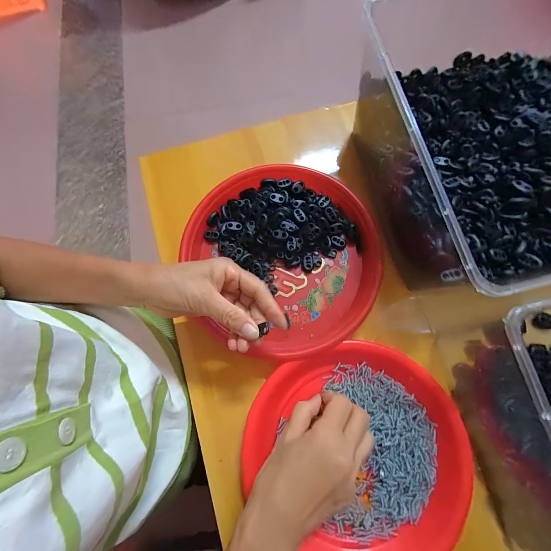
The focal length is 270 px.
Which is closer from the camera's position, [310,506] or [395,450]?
[310,506]

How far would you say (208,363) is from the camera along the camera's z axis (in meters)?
0.331

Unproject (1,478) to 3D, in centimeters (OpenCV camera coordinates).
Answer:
(-15.5, 11.5, 15.5)

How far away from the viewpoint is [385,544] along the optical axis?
281 millimetres

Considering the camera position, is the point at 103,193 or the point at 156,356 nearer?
the point at 156,356

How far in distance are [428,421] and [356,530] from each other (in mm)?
136

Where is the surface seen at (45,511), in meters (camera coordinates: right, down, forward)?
(-0.137, 0.140, 0.163)

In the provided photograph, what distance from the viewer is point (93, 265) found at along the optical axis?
269 millimetres

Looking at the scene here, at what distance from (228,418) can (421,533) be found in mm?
228

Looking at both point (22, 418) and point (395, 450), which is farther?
point (395, 450)

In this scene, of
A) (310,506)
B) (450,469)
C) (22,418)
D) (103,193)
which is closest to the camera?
(22,418)

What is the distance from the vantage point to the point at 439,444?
298 mm

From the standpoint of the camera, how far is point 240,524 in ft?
0.713

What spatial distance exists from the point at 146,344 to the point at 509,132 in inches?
20.57

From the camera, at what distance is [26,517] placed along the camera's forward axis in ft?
0.505

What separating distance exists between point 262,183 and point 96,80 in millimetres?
1262

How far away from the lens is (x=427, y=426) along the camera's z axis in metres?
0.300

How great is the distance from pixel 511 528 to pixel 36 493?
1.390ft

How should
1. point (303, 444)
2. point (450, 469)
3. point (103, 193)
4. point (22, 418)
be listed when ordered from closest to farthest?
1. point (22, 418)
2. point (303, 444)
3. point (450, 469)
4. point (103, 193)

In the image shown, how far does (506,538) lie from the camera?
285mm

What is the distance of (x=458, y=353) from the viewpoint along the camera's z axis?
1.065 feet

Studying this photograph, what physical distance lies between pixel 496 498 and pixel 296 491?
0.780 ft

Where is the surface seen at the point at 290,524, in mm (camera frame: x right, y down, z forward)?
(12, 189, 208)
